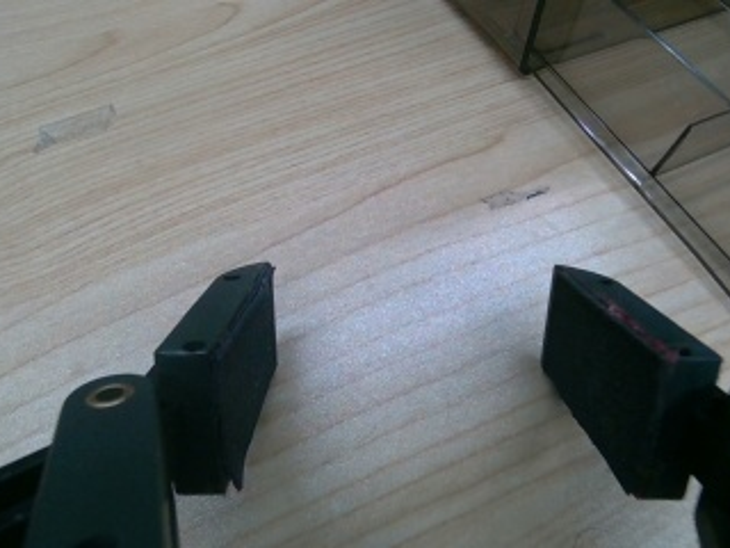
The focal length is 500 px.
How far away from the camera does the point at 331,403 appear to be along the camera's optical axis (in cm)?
10.3

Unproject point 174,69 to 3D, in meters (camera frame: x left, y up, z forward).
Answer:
(0.060, 0.064, 0.155)

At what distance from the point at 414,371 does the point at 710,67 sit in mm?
140

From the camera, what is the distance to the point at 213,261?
12.0 centimetres

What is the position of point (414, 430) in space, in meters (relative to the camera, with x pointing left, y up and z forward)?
(-0.010, -0.032, 0.100)

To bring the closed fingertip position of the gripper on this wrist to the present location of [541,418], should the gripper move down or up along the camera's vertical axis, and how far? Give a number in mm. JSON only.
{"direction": "down", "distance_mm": 22}

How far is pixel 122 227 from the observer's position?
4.92 inches

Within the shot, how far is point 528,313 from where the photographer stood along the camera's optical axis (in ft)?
0.37

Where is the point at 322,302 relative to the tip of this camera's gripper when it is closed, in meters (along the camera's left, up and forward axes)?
(0.019, 0.001, 0.001)

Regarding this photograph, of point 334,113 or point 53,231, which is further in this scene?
point 334,113

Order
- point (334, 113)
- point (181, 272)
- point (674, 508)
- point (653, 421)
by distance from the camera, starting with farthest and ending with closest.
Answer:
1. point (334, 113)
2. point (181, 272)
3. point (674, 508)
4. point (653, 421)

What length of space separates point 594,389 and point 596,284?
0.02 meters

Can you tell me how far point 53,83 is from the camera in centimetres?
15.2

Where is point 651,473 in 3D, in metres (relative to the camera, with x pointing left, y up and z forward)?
(-0.039, -0.027, 0.066)

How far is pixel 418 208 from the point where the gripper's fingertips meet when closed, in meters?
0.03

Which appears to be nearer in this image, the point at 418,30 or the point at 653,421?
the point at 653,421

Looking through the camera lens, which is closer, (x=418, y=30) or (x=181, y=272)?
(x=181, y=272)

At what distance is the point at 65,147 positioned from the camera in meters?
0.14

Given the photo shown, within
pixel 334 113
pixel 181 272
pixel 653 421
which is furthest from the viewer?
pixel 334 113

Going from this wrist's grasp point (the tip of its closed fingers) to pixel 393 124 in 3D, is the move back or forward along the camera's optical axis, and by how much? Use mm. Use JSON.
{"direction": "forward", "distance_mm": 30}

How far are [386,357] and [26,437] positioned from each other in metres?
0.07

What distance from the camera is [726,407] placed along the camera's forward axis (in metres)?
0.06

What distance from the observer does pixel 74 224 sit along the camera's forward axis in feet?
0.41

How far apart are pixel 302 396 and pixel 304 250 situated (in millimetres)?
36

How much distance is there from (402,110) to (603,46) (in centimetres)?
7.0

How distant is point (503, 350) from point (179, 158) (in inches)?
3.90

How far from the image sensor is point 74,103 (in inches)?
5.80
